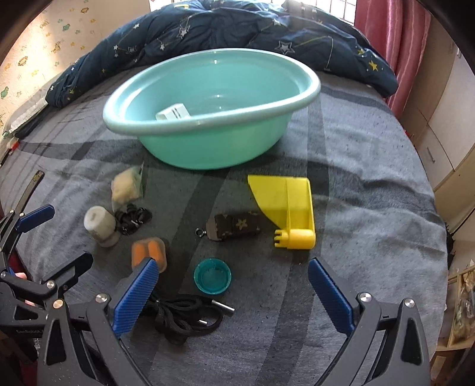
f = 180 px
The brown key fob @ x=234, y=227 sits 0.160 m from the camera.
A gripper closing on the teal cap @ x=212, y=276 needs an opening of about 0.031 m.
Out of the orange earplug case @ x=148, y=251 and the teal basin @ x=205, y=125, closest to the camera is the teal basin.
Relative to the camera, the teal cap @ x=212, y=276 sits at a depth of 0.143 m.
